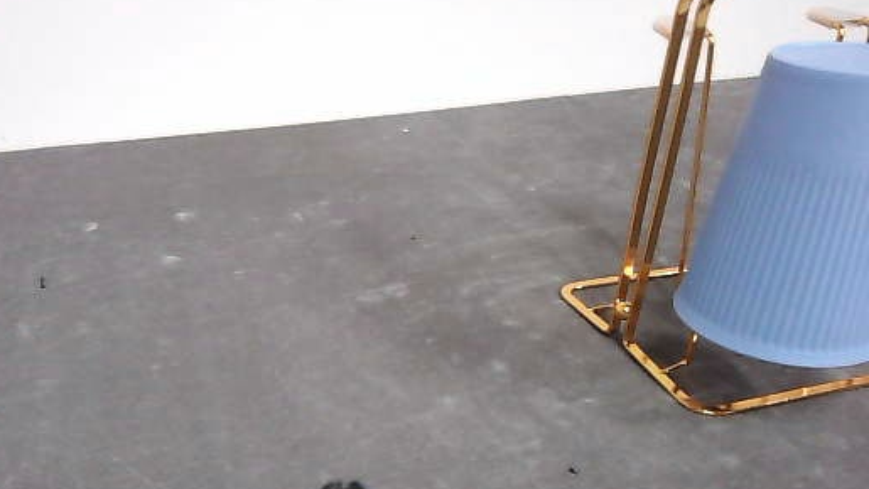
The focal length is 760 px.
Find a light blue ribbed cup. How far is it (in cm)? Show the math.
Pixel: (773, 289)
Edges: (771, 53), (771, 360)
Size in the image = 360 − 53 = 307 px
Physical size ≈ 11.3 cm
Depth = focal length × physical size ÷ size in the image = 760 × 11.3 ÷ 307 = 28.0 cm
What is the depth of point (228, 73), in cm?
68.5
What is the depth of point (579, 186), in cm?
56.8
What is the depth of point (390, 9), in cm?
69.7
